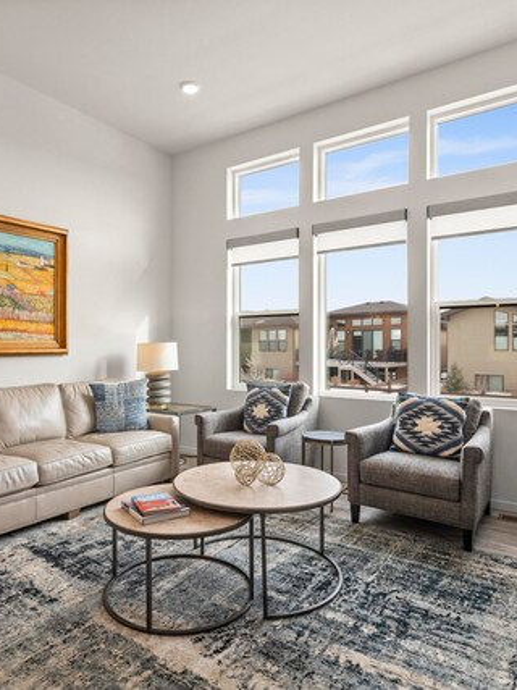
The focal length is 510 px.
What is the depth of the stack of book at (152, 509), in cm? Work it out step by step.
Endpoints: (123, 502), (190, 510)
Physical size ≈ 29.3 cm
Size in the image = √((190 - 123)² + (510 - 502)²) = 67 px
Distance from the camera = focal length × physical size / size in the image = 510 × 29.3 / 67 = 223.0 cm
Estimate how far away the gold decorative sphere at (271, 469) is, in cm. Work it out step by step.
Endpoints: (271, 452), (271, 486)
Physical size ≈ 16.5 cm
Size in the image = 486 - 452 = 34 px
Distance from the camera = focal length × physical size / size in the image = 510 × 16.5 / 34 = 247.5 cm
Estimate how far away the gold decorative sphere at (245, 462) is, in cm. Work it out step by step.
Endpoints: (247, 439), (247, 486)
Physical size ≈ 23.5 cm
Size in the image = 486 - 439 = 47 px
Distance from the camera = focal length × physical size / size in the image = 510 × 23.5 / 47 = 255.0 cm
